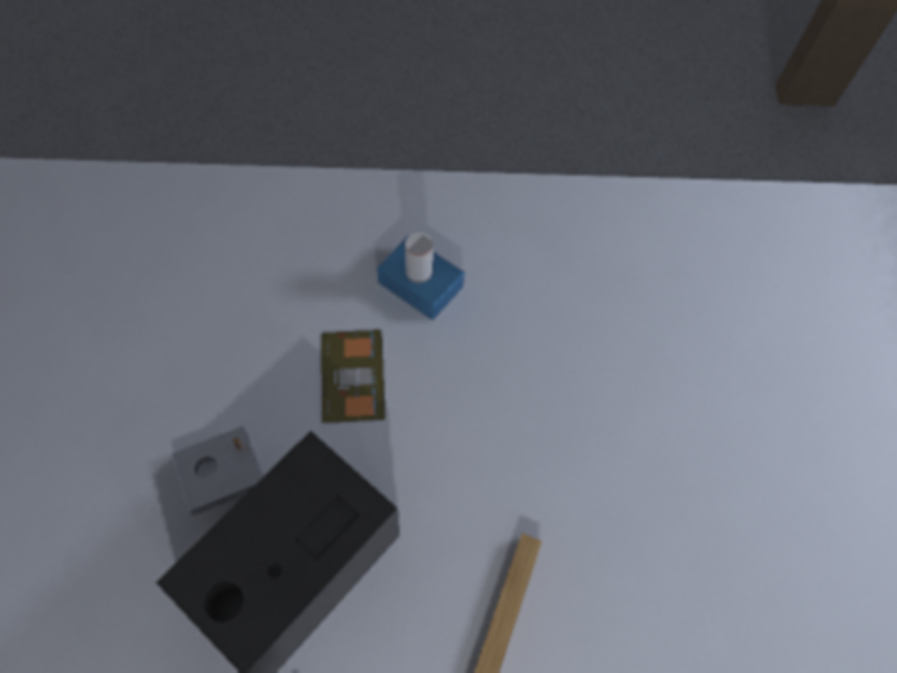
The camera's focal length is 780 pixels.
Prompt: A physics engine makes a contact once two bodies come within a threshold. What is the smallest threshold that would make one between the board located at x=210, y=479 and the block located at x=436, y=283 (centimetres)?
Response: 18

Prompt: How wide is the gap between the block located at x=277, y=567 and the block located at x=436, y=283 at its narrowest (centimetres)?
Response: 16

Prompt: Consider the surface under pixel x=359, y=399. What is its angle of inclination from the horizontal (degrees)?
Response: 0

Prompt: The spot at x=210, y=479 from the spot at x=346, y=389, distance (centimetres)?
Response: 13

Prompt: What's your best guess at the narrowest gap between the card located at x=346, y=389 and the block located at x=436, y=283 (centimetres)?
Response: 4

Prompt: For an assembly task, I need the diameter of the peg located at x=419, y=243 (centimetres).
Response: 2

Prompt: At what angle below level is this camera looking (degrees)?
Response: 62

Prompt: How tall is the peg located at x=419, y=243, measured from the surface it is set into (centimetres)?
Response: 4

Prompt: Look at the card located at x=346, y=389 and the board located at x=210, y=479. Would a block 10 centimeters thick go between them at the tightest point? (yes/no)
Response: no

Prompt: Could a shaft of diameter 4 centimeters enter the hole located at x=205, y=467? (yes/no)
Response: no

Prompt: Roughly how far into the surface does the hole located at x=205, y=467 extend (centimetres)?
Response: 1

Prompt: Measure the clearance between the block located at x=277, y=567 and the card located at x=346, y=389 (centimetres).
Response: 4

